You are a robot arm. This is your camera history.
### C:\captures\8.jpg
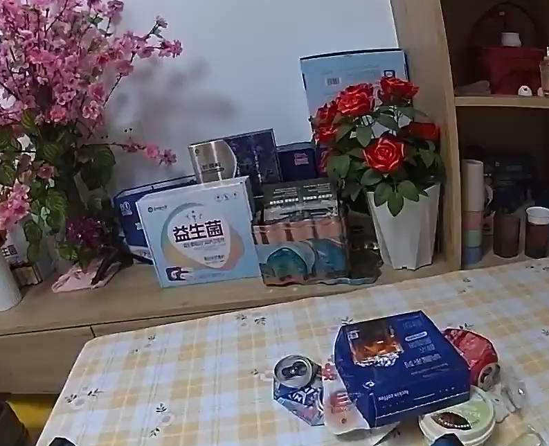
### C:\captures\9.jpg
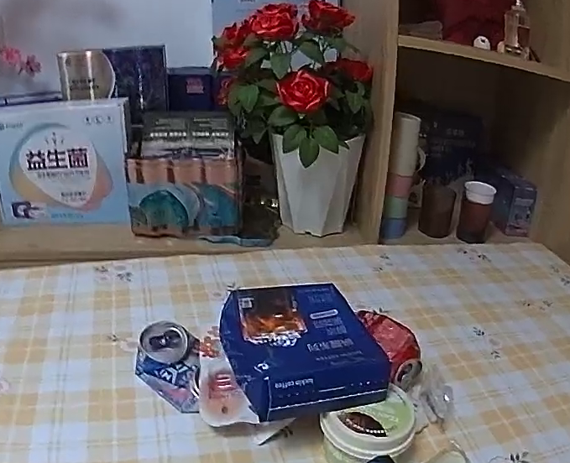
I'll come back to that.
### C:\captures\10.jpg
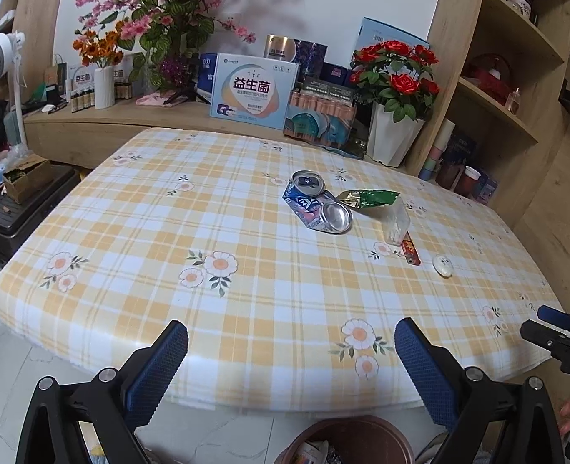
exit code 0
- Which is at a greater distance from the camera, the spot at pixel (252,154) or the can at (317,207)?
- The spot at pixel (252,154).
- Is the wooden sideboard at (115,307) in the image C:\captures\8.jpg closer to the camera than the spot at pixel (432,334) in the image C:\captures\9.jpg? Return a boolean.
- False
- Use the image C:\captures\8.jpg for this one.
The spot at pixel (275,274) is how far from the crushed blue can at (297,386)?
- 42 centimeters.
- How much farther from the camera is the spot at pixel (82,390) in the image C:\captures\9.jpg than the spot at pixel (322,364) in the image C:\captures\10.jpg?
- 28 centimeters.
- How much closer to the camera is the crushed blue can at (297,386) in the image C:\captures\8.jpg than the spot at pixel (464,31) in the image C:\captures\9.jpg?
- 45 centimeters.
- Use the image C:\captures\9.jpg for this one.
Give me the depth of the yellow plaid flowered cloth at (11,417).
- 44 centimeters.
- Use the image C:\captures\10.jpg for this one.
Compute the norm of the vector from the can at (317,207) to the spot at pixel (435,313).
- 24 centimeters.
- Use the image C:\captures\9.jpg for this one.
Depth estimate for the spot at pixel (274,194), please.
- 111 centimeters.
